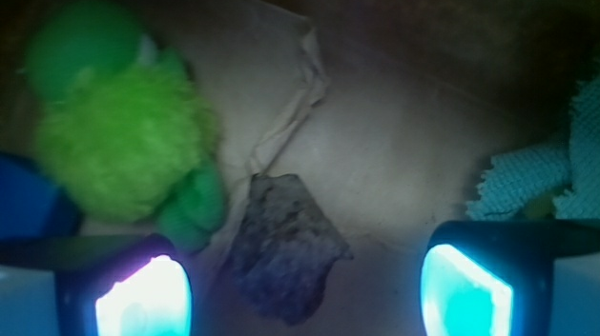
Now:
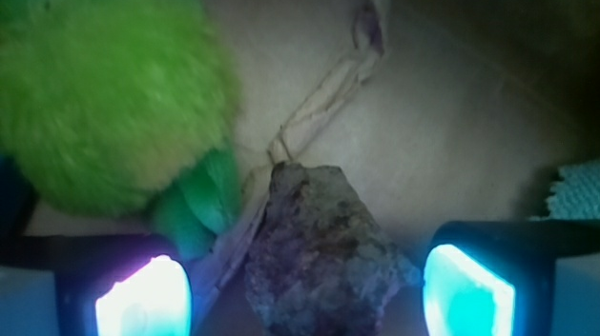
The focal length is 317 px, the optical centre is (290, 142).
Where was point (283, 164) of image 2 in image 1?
[256, 175]
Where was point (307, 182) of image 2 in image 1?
[271, 188]
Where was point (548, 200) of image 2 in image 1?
[478, 186]
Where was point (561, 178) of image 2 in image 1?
[491, 166]
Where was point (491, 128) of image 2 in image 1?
[433, 129]
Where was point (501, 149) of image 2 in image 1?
[443, 146]
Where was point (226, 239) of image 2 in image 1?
[220, 234]
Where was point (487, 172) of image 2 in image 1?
[432, 166]
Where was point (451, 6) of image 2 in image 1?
[384, 34]
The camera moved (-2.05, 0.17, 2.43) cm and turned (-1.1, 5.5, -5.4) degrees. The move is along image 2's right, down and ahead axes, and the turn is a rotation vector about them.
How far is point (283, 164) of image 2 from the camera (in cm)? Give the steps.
Same point in image 1: (256, 175)
Lens distortion: small
With the camera's turn undone = (256, 175) rotated by (1.1, -5.5, 5.4) degrees = (222, 164)
Disparity in x = 222 - 283 = -61 px
Pixels from centre = 222 - 290 = -68 px
Depth = (focal length · move right - pixels from centre · move ahead) / disparity = (317 · (-2.05) - (-68) · 2.43) / (-61) = (-649.85 - (-165.24)) / (-61) = -484.61 / (-61) = 7.9 cm
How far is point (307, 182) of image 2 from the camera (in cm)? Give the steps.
Same point in image 1: (271, 188)
Lens distortion: small
With the camera's turn undone = (271, 188) rotated by (1.1, -5.5, 5.4) degrees = (236, 179)
Disparity in x = 236 - 307 = -71 px
Pixels from centre = 236 - 290 = -54 px
Depth = (focal length · move right - pixels from centre · move ahead) / disparity = (317 · (-2.05) - (-54) · 2.43) / (-71) = (-649.85 - (-131.22)) / (-71) = -518.63 / (-71) = 7.3 cm
